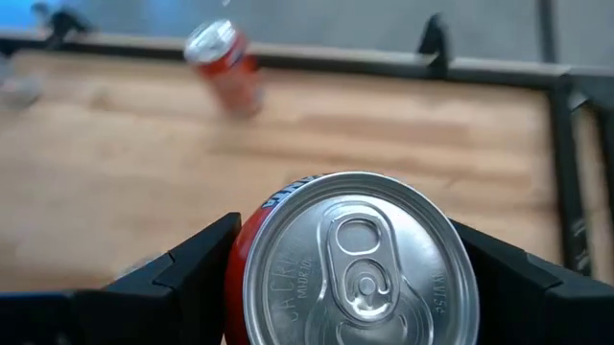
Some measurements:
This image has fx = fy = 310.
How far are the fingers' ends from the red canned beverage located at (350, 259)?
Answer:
Something like 4.2 centimetres.
